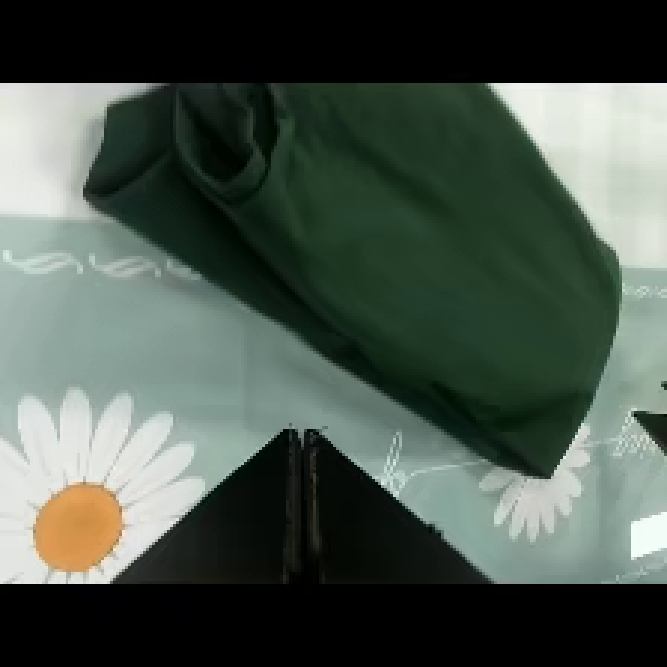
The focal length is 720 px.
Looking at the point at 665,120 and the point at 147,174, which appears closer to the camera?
the point at 147,174

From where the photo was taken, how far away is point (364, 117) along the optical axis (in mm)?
386

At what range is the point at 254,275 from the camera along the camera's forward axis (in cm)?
35.1

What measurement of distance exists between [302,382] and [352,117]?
144 millimetres

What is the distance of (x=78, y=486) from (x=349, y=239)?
0.186 metres

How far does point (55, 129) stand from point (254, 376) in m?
0.143

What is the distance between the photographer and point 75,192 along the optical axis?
0.299 meters

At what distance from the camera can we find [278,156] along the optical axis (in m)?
0.355

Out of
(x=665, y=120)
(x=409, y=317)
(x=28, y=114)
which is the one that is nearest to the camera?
(x=28, y=114)

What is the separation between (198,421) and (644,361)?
0.387 meters

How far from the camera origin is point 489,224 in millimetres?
451

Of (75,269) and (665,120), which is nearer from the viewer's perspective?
(75,269)

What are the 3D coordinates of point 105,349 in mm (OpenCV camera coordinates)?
(-88, 2, 308)

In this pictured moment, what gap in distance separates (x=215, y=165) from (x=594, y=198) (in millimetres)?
306

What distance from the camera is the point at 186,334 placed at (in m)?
0.330

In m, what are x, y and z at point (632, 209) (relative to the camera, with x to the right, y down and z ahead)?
(0.244, -0.103, 0.543)

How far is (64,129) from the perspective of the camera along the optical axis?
0.295 m

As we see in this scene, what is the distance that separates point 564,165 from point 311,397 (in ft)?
0.853

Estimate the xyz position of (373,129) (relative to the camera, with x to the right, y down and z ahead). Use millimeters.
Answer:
(34, -118, 390)

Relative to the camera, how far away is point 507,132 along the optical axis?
1.488 ft

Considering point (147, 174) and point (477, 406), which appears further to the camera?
point (477, 406)

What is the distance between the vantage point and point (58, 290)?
0.971 feet

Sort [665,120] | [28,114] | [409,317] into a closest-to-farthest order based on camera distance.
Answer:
[28,114], [409,317], [665,120]
